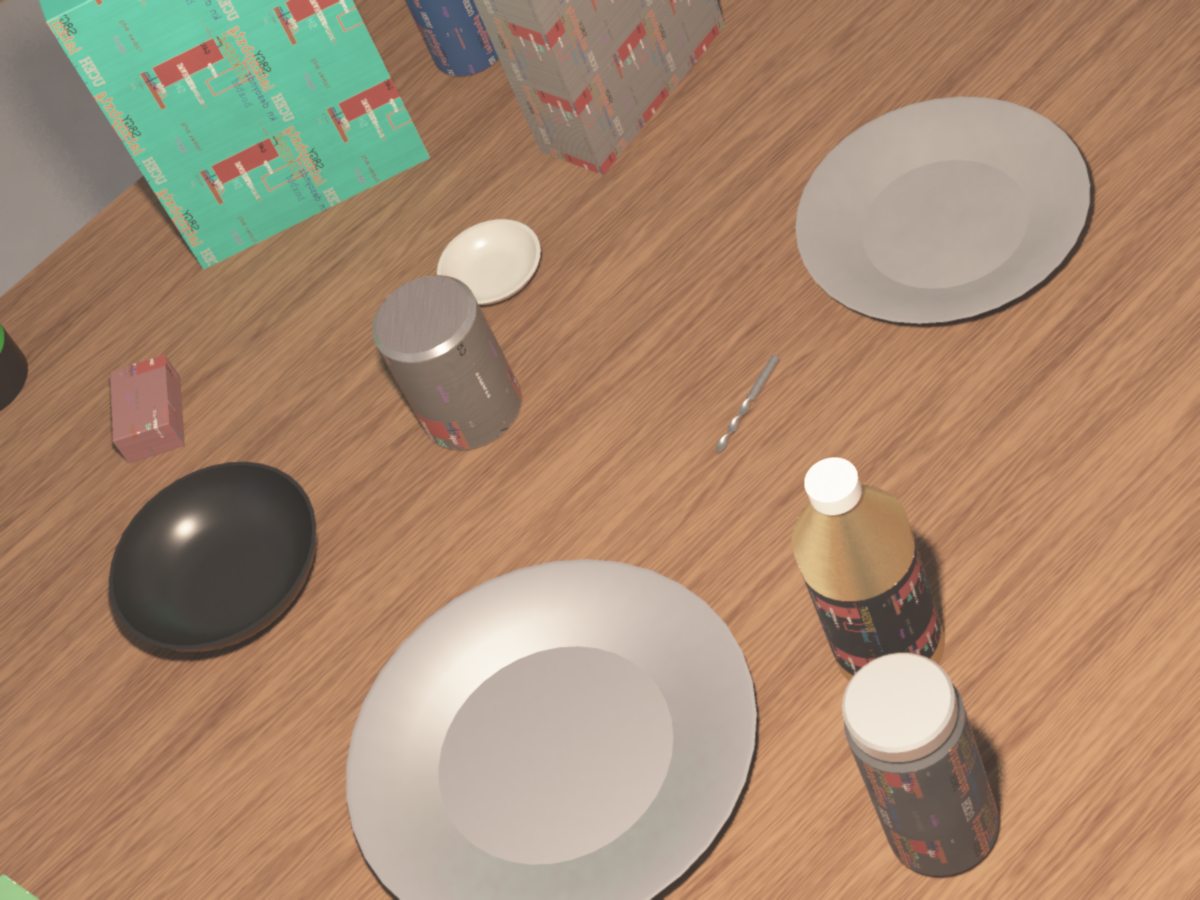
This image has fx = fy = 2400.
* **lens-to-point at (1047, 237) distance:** 1.63 metres
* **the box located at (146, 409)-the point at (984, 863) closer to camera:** the point at (984, 863)
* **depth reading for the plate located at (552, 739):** 1.52 metres
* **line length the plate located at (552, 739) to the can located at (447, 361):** 0.27 metres
